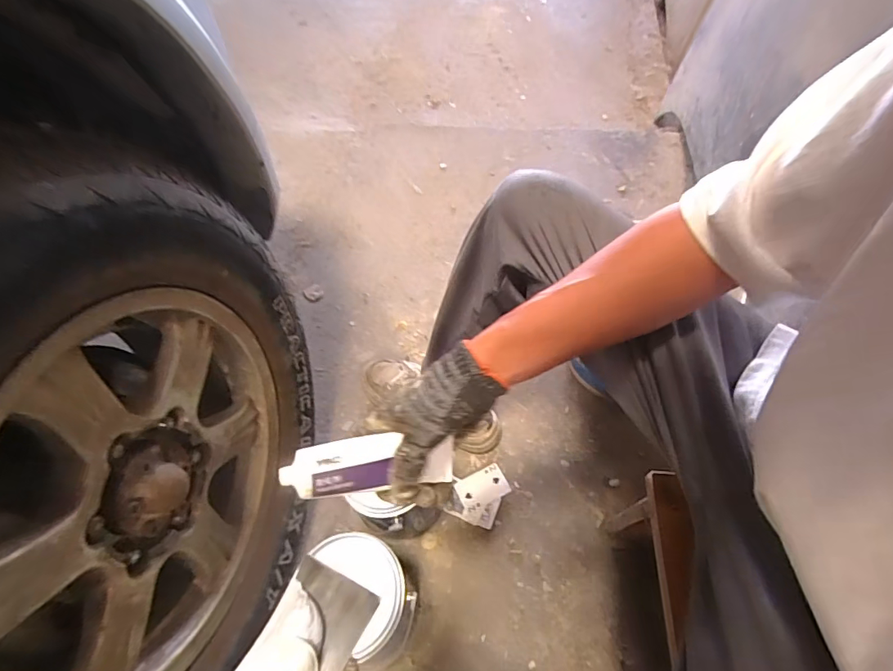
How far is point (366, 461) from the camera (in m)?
0.357
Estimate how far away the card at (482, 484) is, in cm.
80.4
